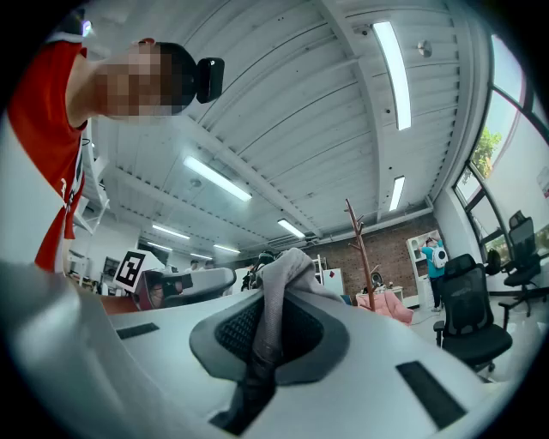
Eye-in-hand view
Operator: So how far away from us is the spot at x=351, y=238 in this picture?
Robot: ~3.98 meters
Operator: Tell me which of the spot at x=329, y=196 and the spot at x=352, y=124 sits nearer to the lens.
Robot: the spot at x=352, y=124
Operator: what depth is the spot at x=232, y=252 at
Robot: ~5.44 meters
Operator: How far away from the viewer does the spot at x=302, y=187 sit?
Robot: ~2.53 meters
